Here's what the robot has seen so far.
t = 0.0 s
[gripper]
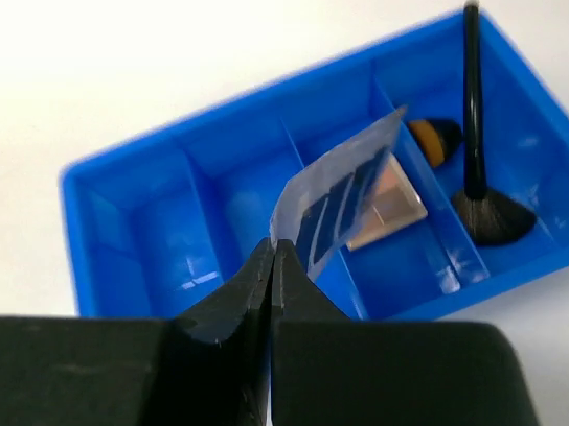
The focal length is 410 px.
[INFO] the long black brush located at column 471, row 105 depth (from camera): 30.3 cm
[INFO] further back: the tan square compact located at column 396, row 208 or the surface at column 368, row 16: The surface at column 368, row 16
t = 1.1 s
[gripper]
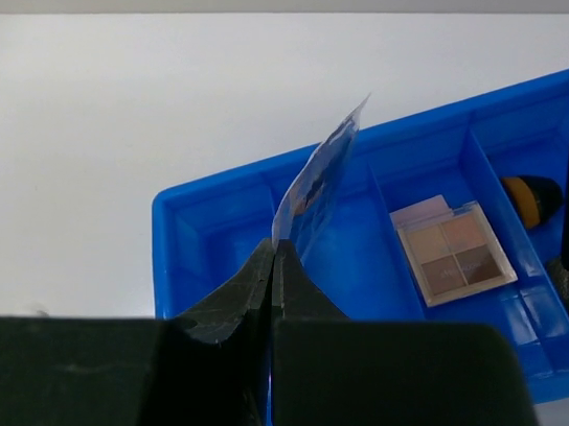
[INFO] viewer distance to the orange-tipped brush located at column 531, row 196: 30.7 cm
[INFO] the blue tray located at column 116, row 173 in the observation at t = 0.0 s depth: 32.4 cm
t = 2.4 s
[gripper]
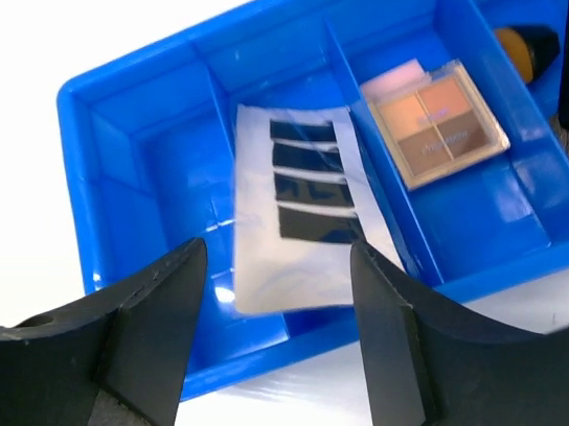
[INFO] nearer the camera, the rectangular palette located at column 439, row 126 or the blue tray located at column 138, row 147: The rectangular palette
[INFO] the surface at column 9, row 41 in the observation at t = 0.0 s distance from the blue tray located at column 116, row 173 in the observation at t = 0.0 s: 31.4 cm
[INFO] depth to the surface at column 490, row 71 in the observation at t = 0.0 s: 30.4 cm
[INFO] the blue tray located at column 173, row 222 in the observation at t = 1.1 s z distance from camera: 32.8 cm
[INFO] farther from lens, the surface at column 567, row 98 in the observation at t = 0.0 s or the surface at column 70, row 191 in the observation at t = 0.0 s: The surface at column 567, row 98 in the observation at t = 0.0 s
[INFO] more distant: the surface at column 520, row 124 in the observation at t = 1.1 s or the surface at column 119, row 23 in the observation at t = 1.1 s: The surface at column 119, row 23 in the observation at t = 1.1 s
